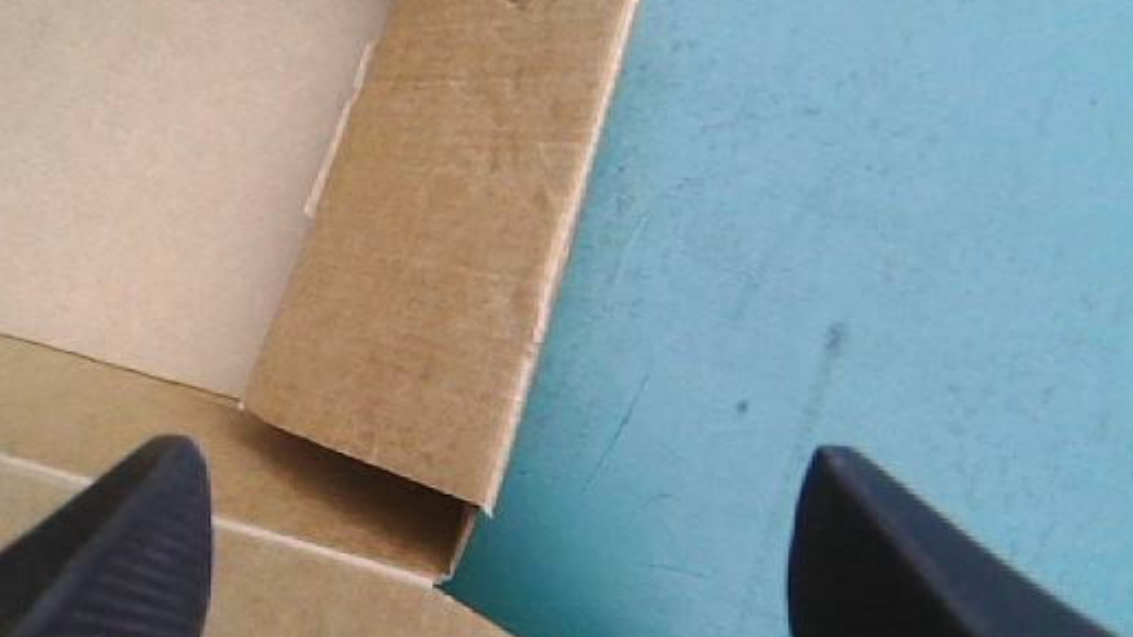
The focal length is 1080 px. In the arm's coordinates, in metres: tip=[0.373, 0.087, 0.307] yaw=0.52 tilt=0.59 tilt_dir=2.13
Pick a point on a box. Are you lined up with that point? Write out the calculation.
Box: at (200, 69)
Spot straight below the gripper: (508, 497)
Error right in the image ≈ -0.106 m
Error up in the image ≈ 0.139 m
Image right, in the arm's axes = (cos(yaw), sin(yaw)) = (cos(0.52), sin(0.52)) = (0.868, 0.497)
Image up, in the arm's axes = (-sin(yaw), cos(yaw)) = (-0.497, 0.868)
Move = error right × image right + error up × image up = -0.106 × (0.868, 0.497) + 0.139 × (-0.497, 0.868) = (-0.161, 0.068) m
Goal = tip + move = (0.373, 0.087) + (-0.161, 0.068) = (0.212, 0.155) m
Length of the move = √((-0.161)² + 0.068²) = 0.175 m
Lined up (within 0.02 m)? 0.175 ≥ 0.02, so no
